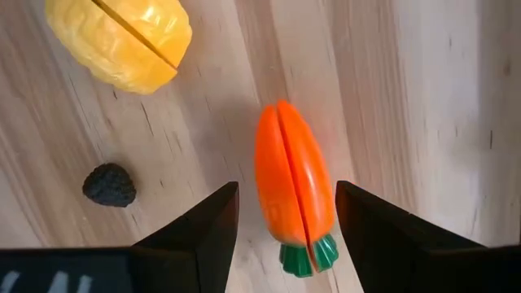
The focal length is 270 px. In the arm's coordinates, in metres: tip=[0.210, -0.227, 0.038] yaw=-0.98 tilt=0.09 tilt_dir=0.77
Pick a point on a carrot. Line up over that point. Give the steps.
Carrot: pixel (294, 189)
Where the gripper would land: (289, 180)
Error right in the picture ~ 0.002 m
Error up in the picture ~ -0.004 m
Picture right, in the arm's axes = (cos(yaw), sin(yaw)) = (cos(-0.98), sin(-0.98)) = (0.557, -0.830)
Picture up, in the arm's axes = (-sin(yaw), cos(yaw)) = (0.830, 0.557)
Move = error right * picture right + error up * picture up = 0.002 * (0.557, -0.830) + (-0.004) * (0.830, 0.557) = (-0.002, -0.004) m
New position = tip + move = (0.210, -0.227) + (-0.002, -0.004) = (0.208, -0.231) m
Distance to move = sqrt((-0.002)**2 + (-0.004)**2) = 0.004 m
Lined up to begin with (within 0.02 m)? 0.004 < 0.02, so yes
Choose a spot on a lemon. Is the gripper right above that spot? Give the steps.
Lemon: pixel (122, 40)
Where the gripper would land: (289, 180)
Error right in the picture ~ -0.063 m
Error up in the picture ~ 0.059 m
Picture right, in the arm's axes = (cos(yaw), sin(yaw)) = (cos(-0.98), sin(-0.98)) = (0.557, -0.830)
Picture up, in the arm's axes = (-sin(yaw), cos(yaw)) = (0.830, 0.557)
Move = error right * picture right + error up * picture up = -0.063 * (0.557, -0.830) + 0.059 * (0.830, 0.557) = (0.014, 0.085) m
New position = tip + move = (0.210, -0.227) + (0.014, 0.085) = (0.224, -0.142) m
Distance to move = sqrt(0.014**2 + 0.085**2) = 0.086 m
Lined up (within 0.02 m)? 0.086 >= 0.02, so no
